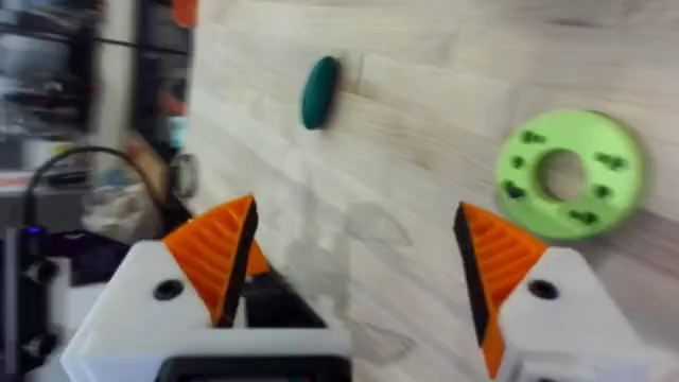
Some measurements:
Question: distance from camera to point [124, 237] (cm)? Number only.
Answer: 140.4

Question: Tell me how far into the scene point [596, 349] sits, measured from the camera. [cm] Number only.
Answer: 8.5

Question: How far off is point [405, 202] from point [596, 349] (cm)? Number only.
Answer: 30.9

Question: Is the separation between point [405, 202] and the camera under 31 centimetres?
Answer: No

Question: Are the camera and point [348, 59] separated by more than 70 centimetres?
Answer: No

